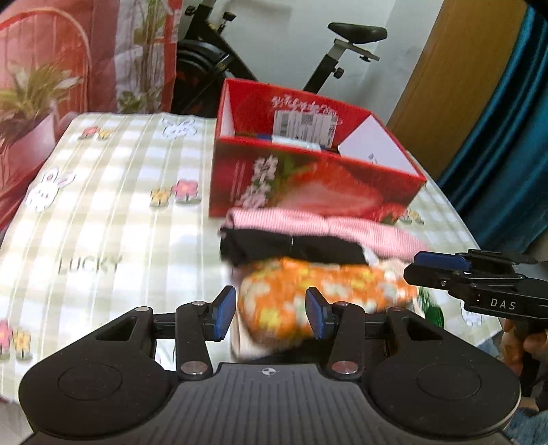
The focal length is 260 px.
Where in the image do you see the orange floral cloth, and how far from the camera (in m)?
[348, 281], 0.254 m

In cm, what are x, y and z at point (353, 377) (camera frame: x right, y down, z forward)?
(2.1, 3.7, 5.6)

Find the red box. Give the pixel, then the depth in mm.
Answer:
(308, 181), 313 mm

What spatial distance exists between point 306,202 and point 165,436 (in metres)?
0.324

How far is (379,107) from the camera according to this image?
963mm

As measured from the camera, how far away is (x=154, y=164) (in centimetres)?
39.2

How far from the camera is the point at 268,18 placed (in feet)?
3.109

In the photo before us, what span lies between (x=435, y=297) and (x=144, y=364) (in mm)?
425

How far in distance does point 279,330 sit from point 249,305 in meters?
0.034

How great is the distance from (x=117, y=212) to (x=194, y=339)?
31.1 cm

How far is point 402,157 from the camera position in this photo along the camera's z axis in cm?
37.5

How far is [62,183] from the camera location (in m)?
0.314

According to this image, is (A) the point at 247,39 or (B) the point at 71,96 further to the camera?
(A) the point at 247,39

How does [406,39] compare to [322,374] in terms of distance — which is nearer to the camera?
[322,374]

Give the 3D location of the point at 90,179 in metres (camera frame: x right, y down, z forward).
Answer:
(-0.292, -0.086, 0.335)

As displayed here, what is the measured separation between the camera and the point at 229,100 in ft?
1.356

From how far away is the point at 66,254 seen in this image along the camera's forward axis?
25.2 cm

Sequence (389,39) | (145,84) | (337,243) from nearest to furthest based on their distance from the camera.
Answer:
(337,243), (145,84), (389,39)

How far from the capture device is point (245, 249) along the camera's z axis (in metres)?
0.258
